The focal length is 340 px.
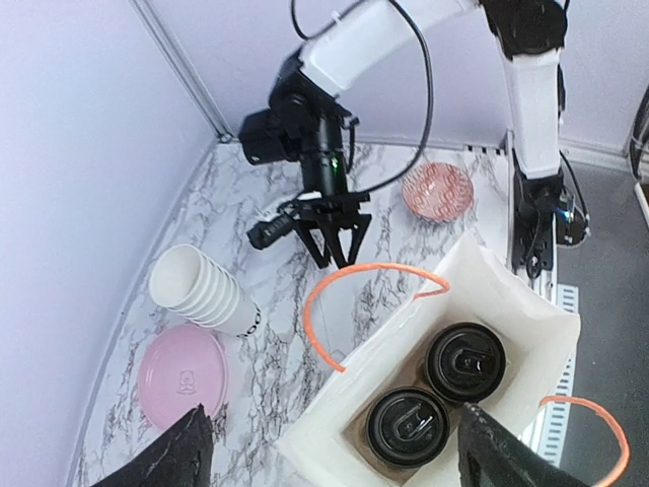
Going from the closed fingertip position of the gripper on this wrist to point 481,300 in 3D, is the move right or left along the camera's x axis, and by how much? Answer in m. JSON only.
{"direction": "right", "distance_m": 0.139}

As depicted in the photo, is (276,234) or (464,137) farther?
(464,137)

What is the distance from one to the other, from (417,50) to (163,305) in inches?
22.94

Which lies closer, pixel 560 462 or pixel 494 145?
pixel 560 462

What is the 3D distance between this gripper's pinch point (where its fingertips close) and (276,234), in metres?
0.303

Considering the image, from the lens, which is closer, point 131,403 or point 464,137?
point 131,403

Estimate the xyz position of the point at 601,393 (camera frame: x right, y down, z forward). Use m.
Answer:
(0.392, 0.206, 0.358)

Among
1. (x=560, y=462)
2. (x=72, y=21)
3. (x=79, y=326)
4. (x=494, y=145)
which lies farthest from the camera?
(x=494, y=145)

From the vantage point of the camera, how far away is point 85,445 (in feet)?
1.688

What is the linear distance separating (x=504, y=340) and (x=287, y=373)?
0.324 m

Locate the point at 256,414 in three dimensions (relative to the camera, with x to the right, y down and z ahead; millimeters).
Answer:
(-116, 255, 483)

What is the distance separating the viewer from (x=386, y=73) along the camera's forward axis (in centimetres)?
60.0

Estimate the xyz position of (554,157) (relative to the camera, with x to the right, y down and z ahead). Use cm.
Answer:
(27.9, -11.6, 35.6)

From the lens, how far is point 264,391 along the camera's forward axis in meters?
0.498

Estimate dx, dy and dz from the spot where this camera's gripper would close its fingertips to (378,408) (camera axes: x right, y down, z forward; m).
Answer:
(0.047, 0.107, 0.227)

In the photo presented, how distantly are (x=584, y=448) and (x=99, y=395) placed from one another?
0.876 meters

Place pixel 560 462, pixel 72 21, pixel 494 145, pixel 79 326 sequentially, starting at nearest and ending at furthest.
pixel 560 462 < pixel 72 21 < pixel 79 326 < pixel 494 145

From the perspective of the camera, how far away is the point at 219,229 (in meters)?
0.683

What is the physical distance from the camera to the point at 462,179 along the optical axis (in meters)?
0.536

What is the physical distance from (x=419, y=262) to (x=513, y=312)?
0.872ft

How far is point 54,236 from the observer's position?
19.54 inches

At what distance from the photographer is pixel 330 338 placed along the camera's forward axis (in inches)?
20.25

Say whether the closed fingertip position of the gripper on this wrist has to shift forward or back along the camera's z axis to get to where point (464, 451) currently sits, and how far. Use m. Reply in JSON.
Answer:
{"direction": "back", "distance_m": 0.020}

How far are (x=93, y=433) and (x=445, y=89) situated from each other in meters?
1.000

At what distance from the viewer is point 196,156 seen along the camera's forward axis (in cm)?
82.5

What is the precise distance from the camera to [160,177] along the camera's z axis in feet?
2.393

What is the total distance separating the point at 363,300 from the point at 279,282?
5.98 inches
